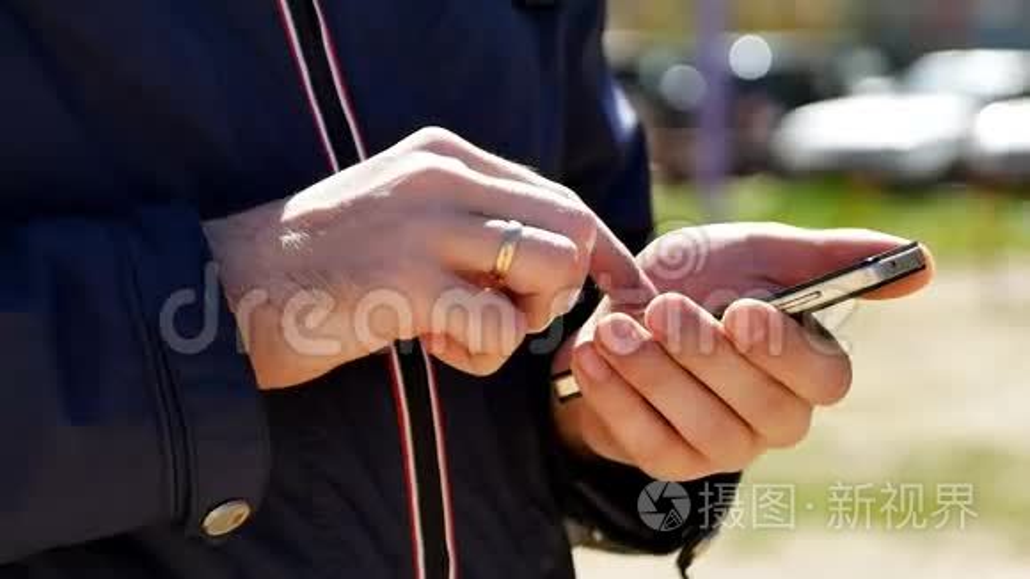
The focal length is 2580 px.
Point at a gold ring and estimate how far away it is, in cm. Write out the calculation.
Pixel: (507, 249)
Endpoints: (498, 279), (515, 221)
Size in pixels = √((515 − 498)² + (279 − 221)²) = 60 px
Actual size ≈ 1.9 cm
Depth = focal length × actual size / size in pixels = 2580 × 1.9 / 60 = 81.7 cm
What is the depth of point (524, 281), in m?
0.792
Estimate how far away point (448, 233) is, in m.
0.785
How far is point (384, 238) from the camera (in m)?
0.785
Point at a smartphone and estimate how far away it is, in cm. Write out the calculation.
Pixel: (817, 292)
Endpoints: (554, 391), (924, 256)
Size in pixels = √((924 − 554)² + (391 − 256)²) = 394 px
Actual size ≈ 13.4 cm
Depth = focal length × actual size / size in pixels = 2580 × 13.4 / 394 = 87.7 cm
